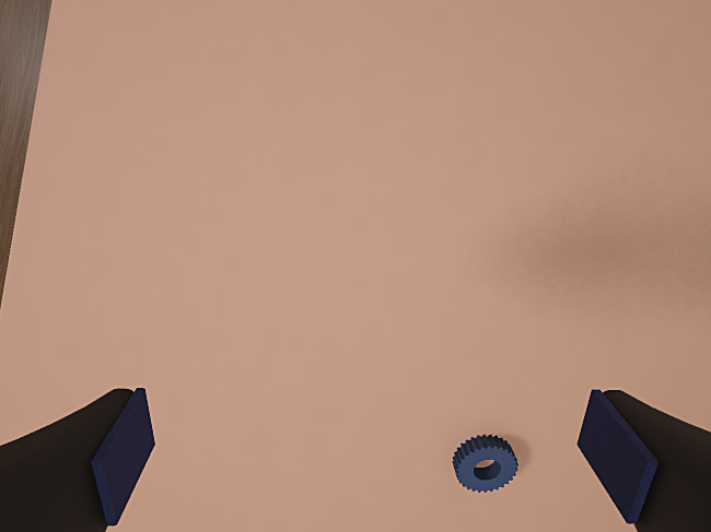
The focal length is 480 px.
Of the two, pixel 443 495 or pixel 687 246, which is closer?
pixel 687 246

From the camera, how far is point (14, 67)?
3.115 ft

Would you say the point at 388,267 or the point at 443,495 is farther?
the point at 443,495

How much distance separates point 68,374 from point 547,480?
22.5 cm

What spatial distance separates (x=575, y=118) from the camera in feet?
0.549

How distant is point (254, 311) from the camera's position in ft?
0.625

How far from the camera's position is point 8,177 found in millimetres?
1033

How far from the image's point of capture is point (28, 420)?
0.206 m

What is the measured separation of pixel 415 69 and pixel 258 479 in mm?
190

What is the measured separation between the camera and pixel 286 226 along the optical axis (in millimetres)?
177

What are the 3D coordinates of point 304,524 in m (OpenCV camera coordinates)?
(-0.026, 0.131, 0.239)

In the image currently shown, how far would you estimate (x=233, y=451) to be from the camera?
218mm

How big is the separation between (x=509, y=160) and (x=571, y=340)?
8.4 cm

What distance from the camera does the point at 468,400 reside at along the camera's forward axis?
8.39 inches

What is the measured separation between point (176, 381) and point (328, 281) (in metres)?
0.080

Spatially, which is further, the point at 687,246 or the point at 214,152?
the point at 687,246

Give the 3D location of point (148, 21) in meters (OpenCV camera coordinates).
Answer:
(-0.064, -0.076, 0.149)
